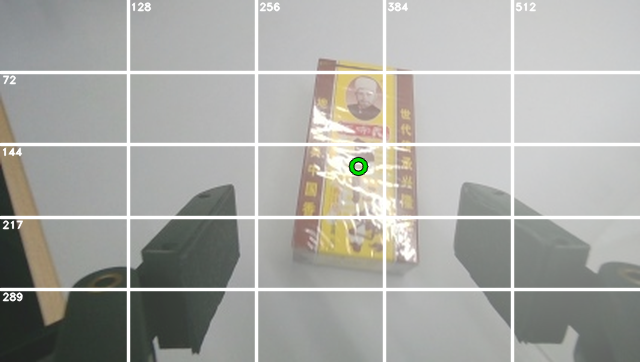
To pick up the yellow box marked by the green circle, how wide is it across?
58 mm
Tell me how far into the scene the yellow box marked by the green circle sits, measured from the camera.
167 mm
